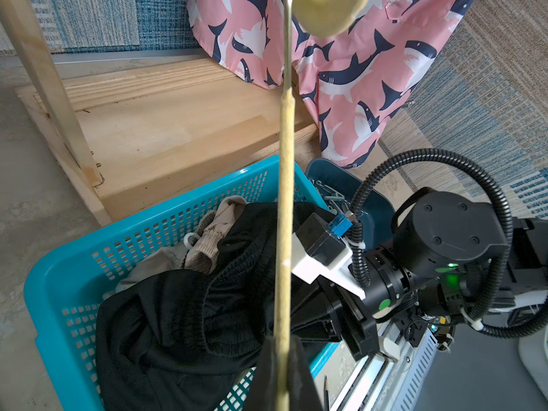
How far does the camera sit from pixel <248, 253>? 271 mm
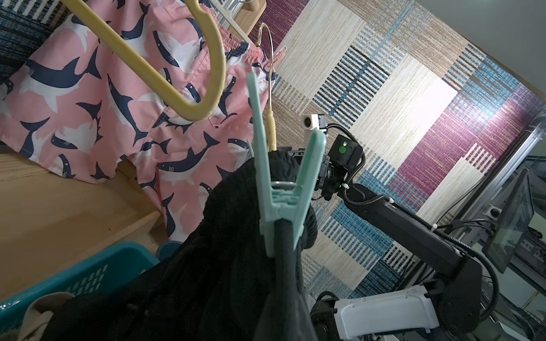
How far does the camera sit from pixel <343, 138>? 558 mm
